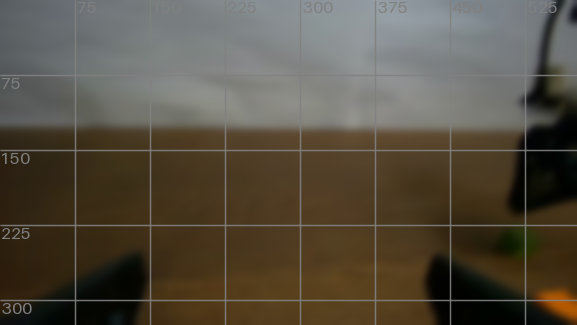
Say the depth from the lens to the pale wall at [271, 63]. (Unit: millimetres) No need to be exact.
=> 585 millimetres
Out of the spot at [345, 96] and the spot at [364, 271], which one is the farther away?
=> The spot at [345, 96]
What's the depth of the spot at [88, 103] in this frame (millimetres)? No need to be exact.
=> 579 millimetres
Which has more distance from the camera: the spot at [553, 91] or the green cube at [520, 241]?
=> The green cube at [520, 241]
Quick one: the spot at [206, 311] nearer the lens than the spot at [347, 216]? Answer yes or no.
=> Yes
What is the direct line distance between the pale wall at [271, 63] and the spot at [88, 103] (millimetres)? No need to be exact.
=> 375 millimetres
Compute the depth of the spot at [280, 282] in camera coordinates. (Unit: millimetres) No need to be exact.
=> 300 millimetres
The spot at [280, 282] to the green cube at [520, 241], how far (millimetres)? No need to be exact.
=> 291 millimetres
